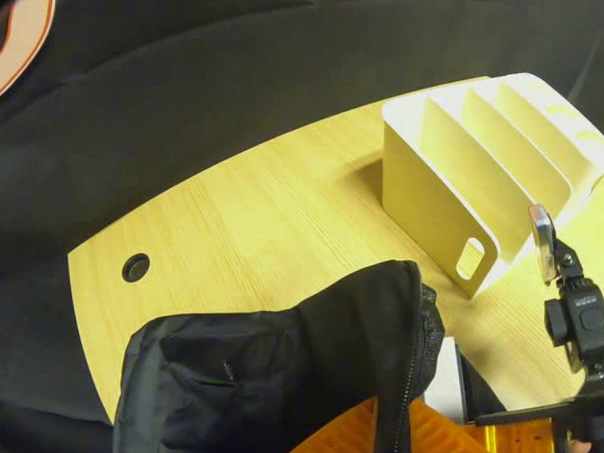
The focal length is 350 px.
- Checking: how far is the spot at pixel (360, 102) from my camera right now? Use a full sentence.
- The spot at pixel (360, 102) is at a depth of 64.4 cm.
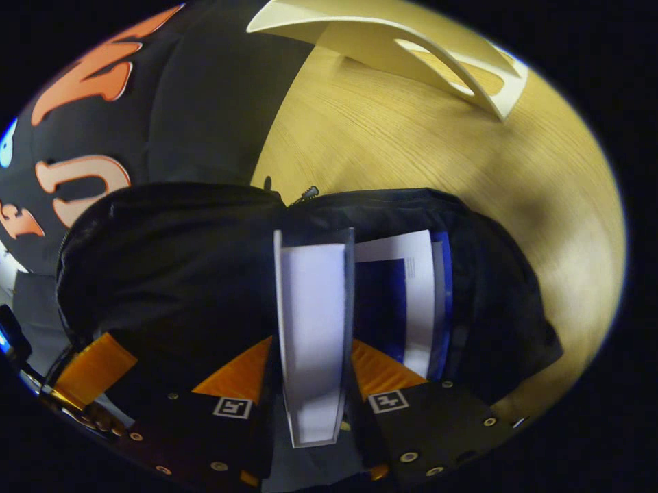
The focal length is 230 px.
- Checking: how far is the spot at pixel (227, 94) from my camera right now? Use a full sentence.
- The spot at pixel (227, 94) is at a depth of 33.8 cm.
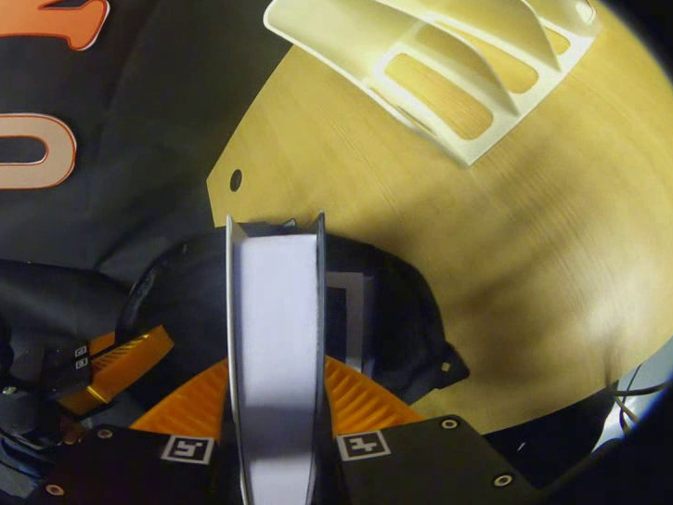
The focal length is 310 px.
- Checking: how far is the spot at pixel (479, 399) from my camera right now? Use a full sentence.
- The spot at pixel (479, 399) is at a depth of 25.7 cm.
